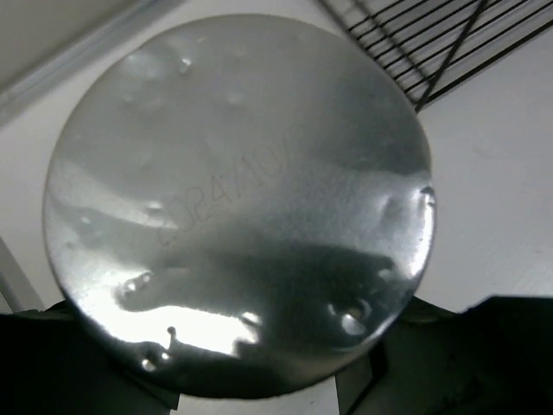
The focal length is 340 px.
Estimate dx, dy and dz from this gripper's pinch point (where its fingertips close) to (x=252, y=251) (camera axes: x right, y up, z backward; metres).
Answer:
(0.003, 0.011, 0.105)

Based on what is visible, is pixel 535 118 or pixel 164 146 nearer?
pixel 164 146

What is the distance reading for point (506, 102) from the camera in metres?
0.304

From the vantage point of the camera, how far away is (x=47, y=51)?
0.340 metres

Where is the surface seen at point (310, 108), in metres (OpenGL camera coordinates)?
(0.005, 0.015, -0.050)

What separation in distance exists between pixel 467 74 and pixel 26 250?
0.420 m

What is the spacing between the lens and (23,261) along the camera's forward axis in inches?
11.01

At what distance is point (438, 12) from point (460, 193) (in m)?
0.184

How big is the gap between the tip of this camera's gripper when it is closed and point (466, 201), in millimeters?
213

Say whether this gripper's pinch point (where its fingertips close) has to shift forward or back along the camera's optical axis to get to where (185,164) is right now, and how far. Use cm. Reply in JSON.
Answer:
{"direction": "back", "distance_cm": 10.2}

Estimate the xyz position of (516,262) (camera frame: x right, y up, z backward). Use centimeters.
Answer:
(19.2, -4.1, -26.9)

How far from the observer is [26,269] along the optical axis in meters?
0.278

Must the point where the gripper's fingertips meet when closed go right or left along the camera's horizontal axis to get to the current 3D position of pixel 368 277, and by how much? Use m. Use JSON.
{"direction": "right", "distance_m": 0.018}

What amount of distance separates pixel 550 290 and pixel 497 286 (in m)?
0.041

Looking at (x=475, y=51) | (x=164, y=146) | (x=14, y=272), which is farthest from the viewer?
(x=475, y=51)

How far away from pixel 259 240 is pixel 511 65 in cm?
37.5

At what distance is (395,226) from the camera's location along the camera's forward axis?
0.046m

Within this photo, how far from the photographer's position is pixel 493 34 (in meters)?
0.321

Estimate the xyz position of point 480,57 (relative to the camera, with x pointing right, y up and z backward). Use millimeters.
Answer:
(192, 144, -315)

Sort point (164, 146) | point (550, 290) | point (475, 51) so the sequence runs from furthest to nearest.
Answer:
point (475, 51), point (550, 290), point (164, 146)

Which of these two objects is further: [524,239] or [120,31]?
[120,31]

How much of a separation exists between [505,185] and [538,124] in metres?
0.069

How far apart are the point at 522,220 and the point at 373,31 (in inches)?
8.54

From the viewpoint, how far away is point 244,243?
4.5cm

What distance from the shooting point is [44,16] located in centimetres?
32.6

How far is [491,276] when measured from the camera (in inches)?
10.49
